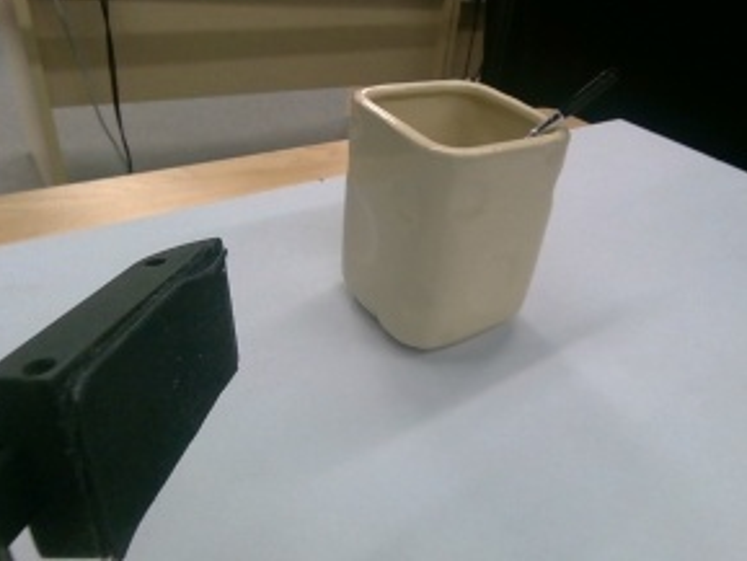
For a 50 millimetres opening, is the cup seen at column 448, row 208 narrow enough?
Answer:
No.
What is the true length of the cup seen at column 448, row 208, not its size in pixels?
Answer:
137 millimetres.
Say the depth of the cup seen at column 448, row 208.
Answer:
225 millimetres.
